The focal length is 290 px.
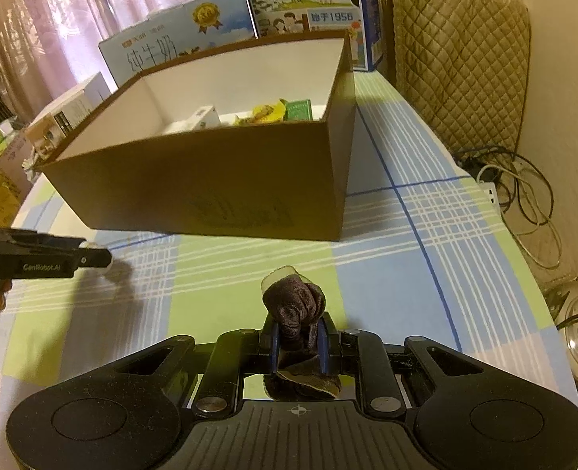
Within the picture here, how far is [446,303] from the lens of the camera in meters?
0.19

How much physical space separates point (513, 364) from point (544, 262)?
1.786ft

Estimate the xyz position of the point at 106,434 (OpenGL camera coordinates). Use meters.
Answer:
(-0.036, -0.038, -0.040)

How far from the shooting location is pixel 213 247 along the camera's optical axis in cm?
27.7

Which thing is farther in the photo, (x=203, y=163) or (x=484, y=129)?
(x=484, y=129)

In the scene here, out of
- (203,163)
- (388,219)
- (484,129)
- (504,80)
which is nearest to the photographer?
(203,163)

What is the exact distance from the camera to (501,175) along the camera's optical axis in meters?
0.65

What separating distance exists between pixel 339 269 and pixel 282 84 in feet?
0.95

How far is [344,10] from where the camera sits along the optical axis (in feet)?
1.26

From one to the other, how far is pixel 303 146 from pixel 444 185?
0.17 m

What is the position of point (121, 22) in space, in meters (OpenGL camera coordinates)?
(-0.813, 1.031, -0.986)

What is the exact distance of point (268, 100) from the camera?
0.41 metres

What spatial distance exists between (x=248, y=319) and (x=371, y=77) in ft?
1.46

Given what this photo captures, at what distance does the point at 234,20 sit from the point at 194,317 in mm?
476

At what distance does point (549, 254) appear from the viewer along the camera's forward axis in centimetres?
49.6

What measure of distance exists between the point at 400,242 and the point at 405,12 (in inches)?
20.05

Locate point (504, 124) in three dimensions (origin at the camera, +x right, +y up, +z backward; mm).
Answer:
(578, 307, -608)

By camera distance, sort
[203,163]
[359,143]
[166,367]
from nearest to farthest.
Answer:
1. [166,367]
2. [203,163]
3. [359,143]

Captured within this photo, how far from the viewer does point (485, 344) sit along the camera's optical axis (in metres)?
0.17

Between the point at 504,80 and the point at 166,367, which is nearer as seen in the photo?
the point at 166,367

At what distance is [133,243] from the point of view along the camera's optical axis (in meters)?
0.31

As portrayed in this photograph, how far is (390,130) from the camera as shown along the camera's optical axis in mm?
339

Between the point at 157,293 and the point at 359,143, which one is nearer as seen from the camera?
the point at 157,293
